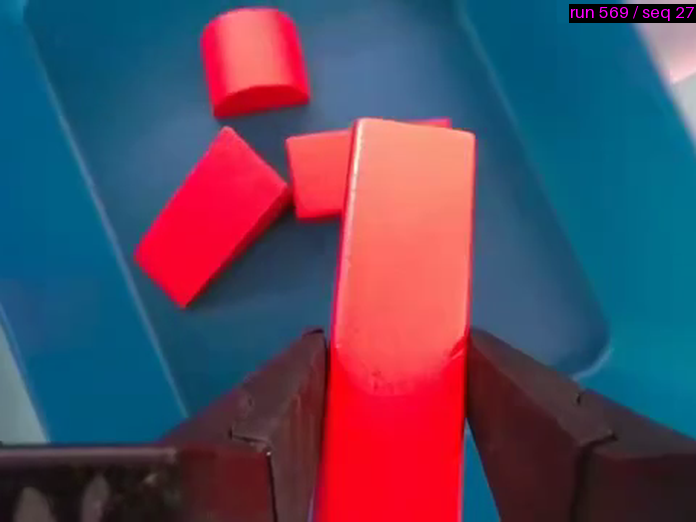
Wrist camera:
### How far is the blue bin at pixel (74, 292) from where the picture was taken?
Somewhere near 14.8 centimetres.

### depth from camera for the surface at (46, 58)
The depth is 18.7 centimetres.

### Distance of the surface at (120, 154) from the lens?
18.7 centimetres from the camera.

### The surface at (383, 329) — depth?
Somewhere near 9.5 centimetres.

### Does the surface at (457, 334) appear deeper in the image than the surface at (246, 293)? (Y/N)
N.

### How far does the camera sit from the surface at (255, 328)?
Maybe 18.4 centimetres.

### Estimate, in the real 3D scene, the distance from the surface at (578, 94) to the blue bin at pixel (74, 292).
It's about 17.8 centimetres.

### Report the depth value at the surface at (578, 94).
About 15.9 centimetres.

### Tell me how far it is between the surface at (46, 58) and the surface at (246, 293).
Estimated: 12.3 centimetres.

